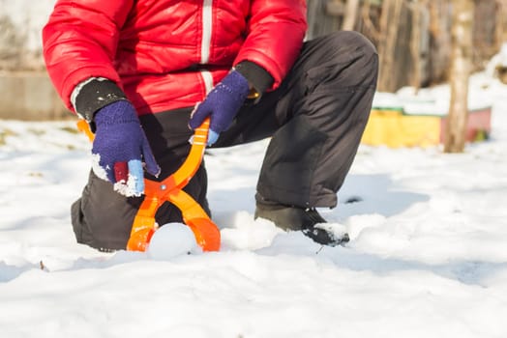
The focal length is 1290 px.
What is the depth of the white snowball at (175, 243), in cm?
273.1
